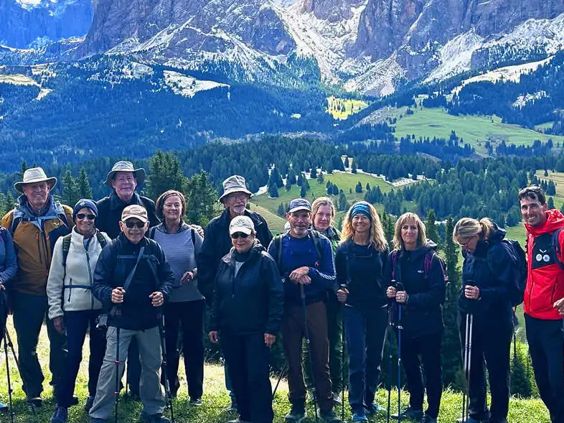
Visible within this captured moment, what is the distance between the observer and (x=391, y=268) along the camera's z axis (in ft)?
47.9

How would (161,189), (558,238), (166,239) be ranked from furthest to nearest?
(161,189) → (166,239) → (558,238)

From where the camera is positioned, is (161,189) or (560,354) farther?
(161,189)

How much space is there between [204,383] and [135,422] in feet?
21.9

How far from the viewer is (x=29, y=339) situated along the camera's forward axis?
15.5m

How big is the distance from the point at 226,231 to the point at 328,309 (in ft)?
9.49

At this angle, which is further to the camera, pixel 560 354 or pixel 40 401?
pixel 40 401

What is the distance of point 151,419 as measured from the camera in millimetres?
14756

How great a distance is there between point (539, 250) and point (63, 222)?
10.0 metres

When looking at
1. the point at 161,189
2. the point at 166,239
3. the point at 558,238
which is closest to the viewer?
the point at 558,238

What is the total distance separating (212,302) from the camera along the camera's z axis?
14293 millimetres

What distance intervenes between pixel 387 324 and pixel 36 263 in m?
7.60

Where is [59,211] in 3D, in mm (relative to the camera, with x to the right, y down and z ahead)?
(-4862, -7, 15492)

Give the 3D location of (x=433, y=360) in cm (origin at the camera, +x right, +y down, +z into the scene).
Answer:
(316, 310, 1456)

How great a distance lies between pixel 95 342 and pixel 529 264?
29.6 ft

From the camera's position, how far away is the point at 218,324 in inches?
553

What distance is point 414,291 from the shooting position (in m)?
14.3

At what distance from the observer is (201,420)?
592 inches

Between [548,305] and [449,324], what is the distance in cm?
3390

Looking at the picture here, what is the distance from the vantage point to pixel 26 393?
15.8 meters

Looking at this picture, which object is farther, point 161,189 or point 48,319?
point 161,189

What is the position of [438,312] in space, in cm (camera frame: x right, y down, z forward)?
(324, 208, 1445)

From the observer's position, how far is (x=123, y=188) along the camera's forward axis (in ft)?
51.5
